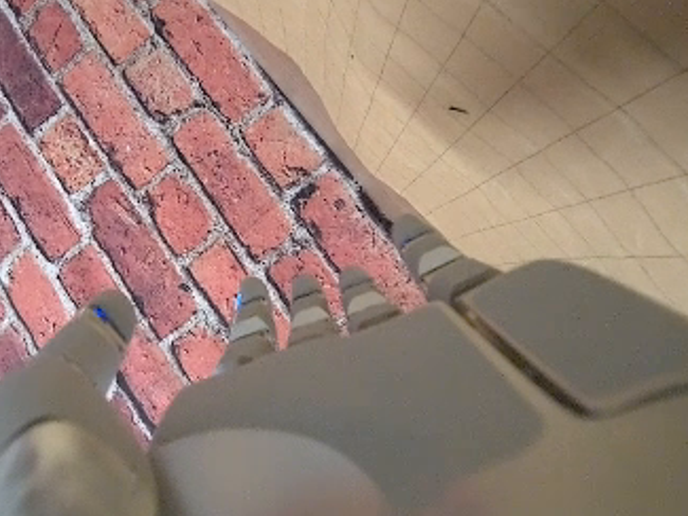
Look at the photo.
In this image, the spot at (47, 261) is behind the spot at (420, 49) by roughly 0.29 metres.
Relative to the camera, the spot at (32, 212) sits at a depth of 0.51 metres.
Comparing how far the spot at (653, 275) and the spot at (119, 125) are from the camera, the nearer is the spot at (653, 275).
